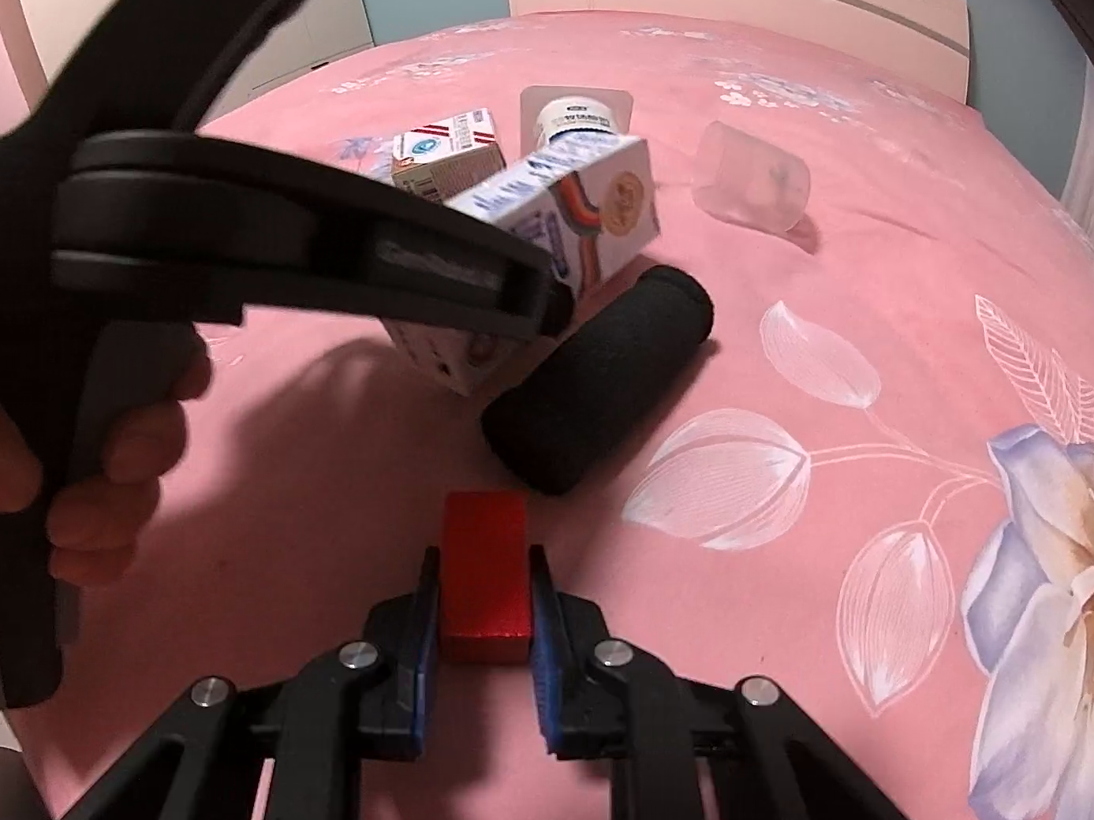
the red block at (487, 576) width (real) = 20 mm
